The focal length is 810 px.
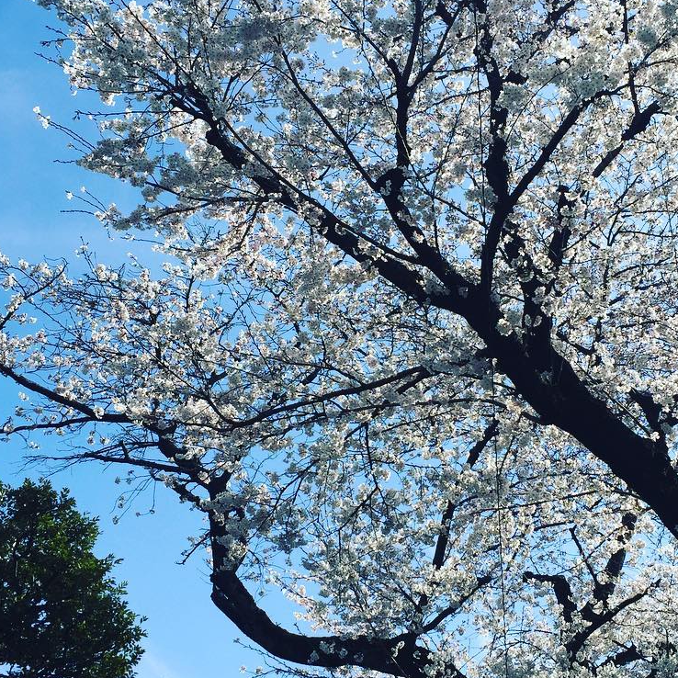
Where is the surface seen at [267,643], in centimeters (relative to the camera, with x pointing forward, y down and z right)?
(1001, 375, -87)

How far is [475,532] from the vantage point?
9695 mm

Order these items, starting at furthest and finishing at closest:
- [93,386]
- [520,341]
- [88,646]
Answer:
[88,646]
[93,386]
[520,341]

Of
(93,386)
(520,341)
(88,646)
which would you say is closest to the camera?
(520,341)

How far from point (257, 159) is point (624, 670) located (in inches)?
291

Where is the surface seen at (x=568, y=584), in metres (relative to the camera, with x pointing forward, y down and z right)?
(10.76, 3.34, 3.11)

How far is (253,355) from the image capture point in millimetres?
8500

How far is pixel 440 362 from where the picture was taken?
294 inches

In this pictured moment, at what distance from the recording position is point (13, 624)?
1537 centimetres

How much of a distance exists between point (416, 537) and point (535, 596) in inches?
90.4

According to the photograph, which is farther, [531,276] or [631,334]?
[631,334]

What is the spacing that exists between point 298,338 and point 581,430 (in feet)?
9.90

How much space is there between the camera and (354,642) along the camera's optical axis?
9.43 metres

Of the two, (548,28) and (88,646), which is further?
(88,646)

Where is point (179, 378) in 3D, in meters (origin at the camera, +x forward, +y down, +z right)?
(9.55, 0.47, -1.85)

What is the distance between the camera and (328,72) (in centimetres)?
839

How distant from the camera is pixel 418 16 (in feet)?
23.1

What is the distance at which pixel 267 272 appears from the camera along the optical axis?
10436 millimetres

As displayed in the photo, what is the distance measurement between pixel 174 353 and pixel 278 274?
1693 mm

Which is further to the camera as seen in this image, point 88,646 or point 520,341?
point 88,646

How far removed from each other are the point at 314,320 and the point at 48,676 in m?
10.8

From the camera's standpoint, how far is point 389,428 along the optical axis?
351 inches

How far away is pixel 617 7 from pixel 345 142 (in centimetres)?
289
